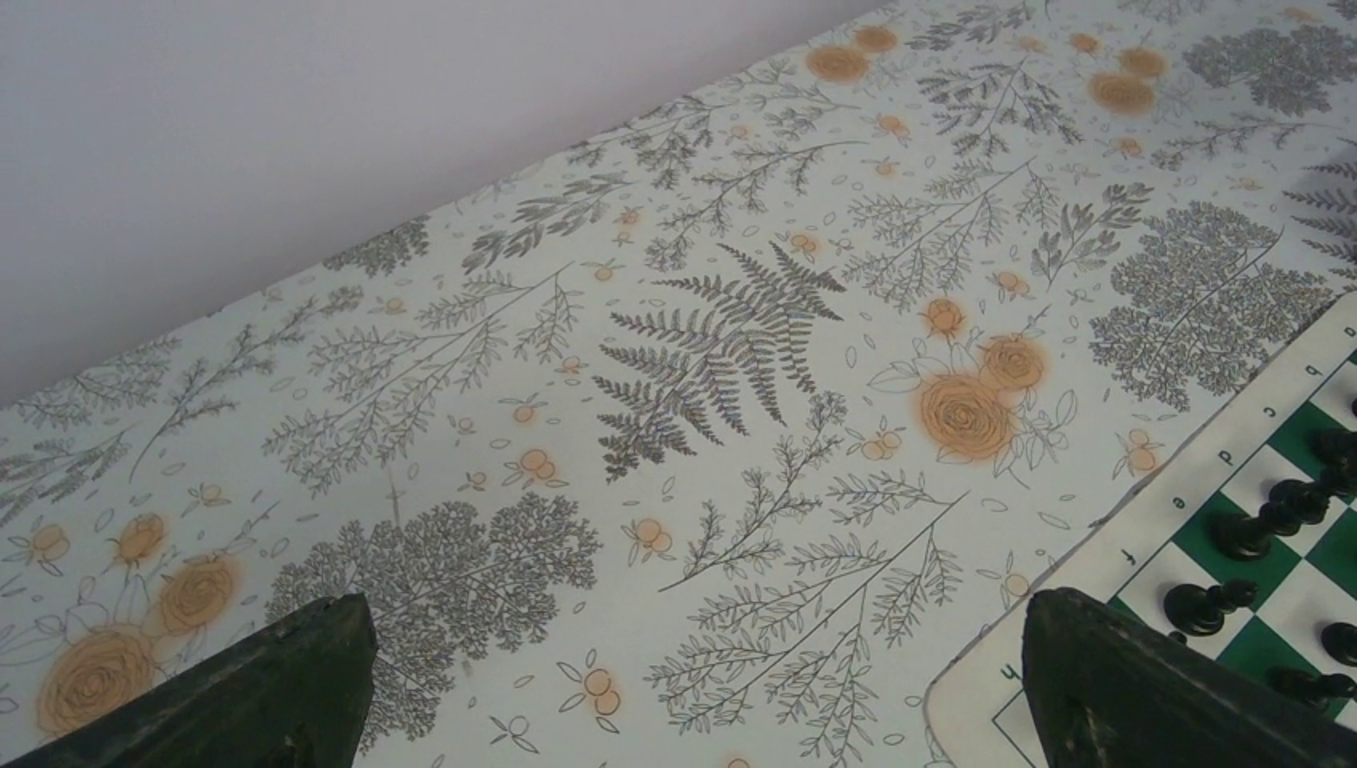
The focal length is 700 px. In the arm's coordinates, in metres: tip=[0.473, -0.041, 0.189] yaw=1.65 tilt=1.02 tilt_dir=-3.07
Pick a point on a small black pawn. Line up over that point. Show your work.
Small black pawn: pixel (1240, 532)
Going straight down, the gripper lands at: (691, 756)
Offset right in the picture ≈ 0.224 m
Offset up in the picture ≈ 0.078 m
Picture right, in the arm's axes = (cos(yaw), sin(yaw)) = (cos(1.65), sin(1.65)) = (-0.079, 0.997)
Picture up, in the arm's axes = (-sin(yaw), cos(yaw)) = (-0.997, -0.079)
Move = offset right * picture right + offset up * picture up = 0.224 * (-0.079, 0.997) + 0.078 * (-0.997, -0.079) = (-0.095, 0.217) m
New position = tip + move = (0.473, -0.041) + (-0.095, 0.217) = (0.378, 0.176) m
Length of the move = sqrt((-0.095)^2 + 0.217^2) = 0.237 m
Already lined up (within 0.02 m)? 0.237 >= 0.02, so no
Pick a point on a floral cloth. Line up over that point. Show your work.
Floral cloth: pixel (695, 420)
Going straight down, the gripper lands at: (691, 756)
Offset right in the picture ≈ 0.003 m
Offset up in the picture ≈ 0.135 m
Picture right, in the arm's axes = (cos(yaw), sin(yaw)) = (cos(1.65), sin(1.65)) = (-0.079, 0.997)
Picture up, in the arm's axes = (-sin(yaw), cos(yaw)) = (-0.997, -0.079)
Move = offset right * picture right + offset up * picture up = 0.003 * (-0.079, 0.997) + 0.135 * (-0.997, -0.079) = (-0.135, -0.008) m
New position = tip + move = (0.473, -0.041) + (-0.135, -0.008) = (0.338, -0.049) m
Length of the move = sqrt((-0.135)^2 + (-0.008)^2) = 0.135 m
Already lined up (within 0.02 m)? 0.135 >= 0.02, so no
